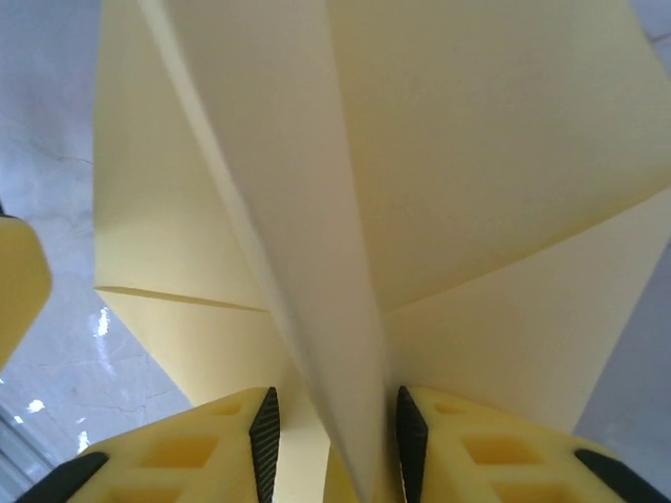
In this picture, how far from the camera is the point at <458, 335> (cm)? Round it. 8
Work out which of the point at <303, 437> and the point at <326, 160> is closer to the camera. point at <326, 160>
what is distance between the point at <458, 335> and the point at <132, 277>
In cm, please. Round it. 9
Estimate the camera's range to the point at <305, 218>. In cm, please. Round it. 9
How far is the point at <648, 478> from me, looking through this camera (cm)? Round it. 8
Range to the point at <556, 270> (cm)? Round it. 7
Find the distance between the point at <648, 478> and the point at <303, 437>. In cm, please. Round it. 8
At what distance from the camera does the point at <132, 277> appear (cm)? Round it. 11
